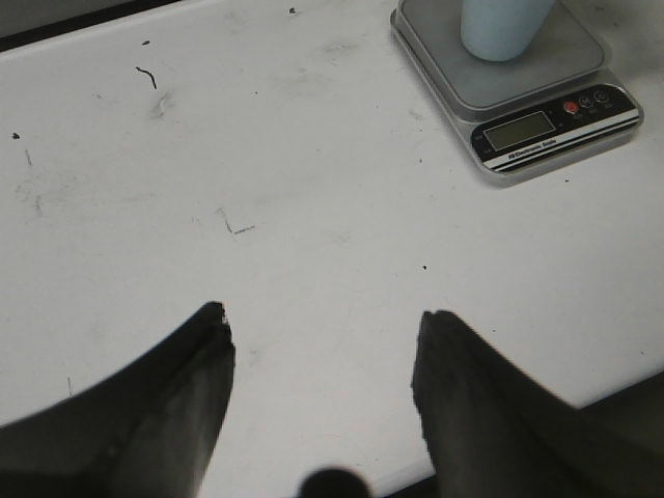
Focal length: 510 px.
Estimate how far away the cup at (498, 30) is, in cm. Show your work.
True size ≈ 5.8 cm
Edges: (461, 30), (537, 30)
Apparent size = 537 − 461 = 76 px
Distance from the camera = focal length × true size / apparent size = 510 × 5.8 / 76 = 38.9 cm
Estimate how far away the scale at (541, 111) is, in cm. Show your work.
True size ≈ 14.2 cm
Edges: (446, 112), (583, 26)
Apparent size = √((583 − 446)² + (112 − 26)²) = 162 px
Distance from the camera = focal length × true size / apparent size = 510 × 14.2 / 162 = 44.7 cm
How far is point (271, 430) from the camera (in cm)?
33.1
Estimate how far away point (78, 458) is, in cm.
6.2
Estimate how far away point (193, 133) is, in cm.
44.7
